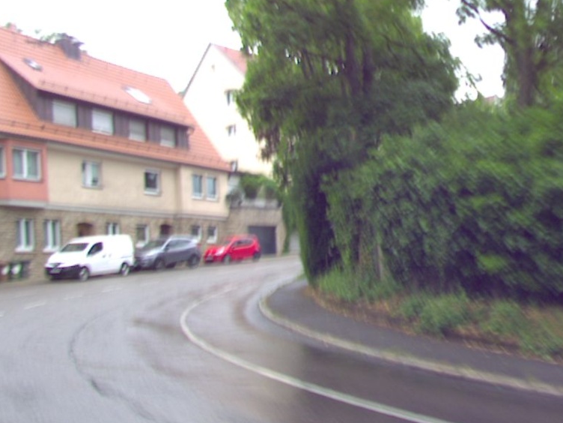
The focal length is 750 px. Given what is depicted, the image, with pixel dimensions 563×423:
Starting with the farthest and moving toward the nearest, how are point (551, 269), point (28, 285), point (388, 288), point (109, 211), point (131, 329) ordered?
point (109, 211), point (28, 285), point (131, 329), point (388, 288), point (551, 269)

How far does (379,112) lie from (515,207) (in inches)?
219

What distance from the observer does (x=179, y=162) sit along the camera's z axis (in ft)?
148

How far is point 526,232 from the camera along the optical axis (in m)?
11.1

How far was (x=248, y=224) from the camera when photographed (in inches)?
1932

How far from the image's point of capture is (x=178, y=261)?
40.0 metres

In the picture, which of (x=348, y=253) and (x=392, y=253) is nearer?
(x=392, y=253)

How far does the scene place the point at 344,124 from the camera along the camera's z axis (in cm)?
1621

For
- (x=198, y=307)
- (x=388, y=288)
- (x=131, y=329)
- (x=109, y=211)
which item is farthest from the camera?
(x=109, y=211)

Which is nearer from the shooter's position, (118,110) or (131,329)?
(131,329)

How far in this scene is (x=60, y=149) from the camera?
38.3m

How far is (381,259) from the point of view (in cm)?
1619

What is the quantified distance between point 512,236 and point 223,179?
38.3 m

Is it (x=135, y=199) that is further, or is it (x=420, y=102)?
(x=135, y=199)

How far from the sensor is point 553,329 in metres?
9.82

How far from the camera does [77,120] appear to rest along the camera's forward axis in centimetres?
4034

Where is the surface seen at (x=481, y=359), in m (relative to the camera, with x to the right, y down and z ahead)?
(2.70, 1.94, 9.76)

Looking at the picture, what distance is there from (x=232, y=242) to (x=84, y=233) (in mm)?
8079

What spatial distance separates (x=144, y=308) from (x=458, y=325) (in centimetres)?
1106

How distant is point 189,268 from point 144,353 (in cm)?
3109

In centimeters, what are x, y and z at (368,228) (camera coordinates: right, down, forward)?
(196, 36, 1650)

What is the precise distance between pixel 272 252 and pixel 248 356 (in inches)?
1546

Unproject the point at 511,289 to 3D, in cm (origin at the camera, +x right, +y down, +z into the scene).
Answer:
(381, 125, 1191)
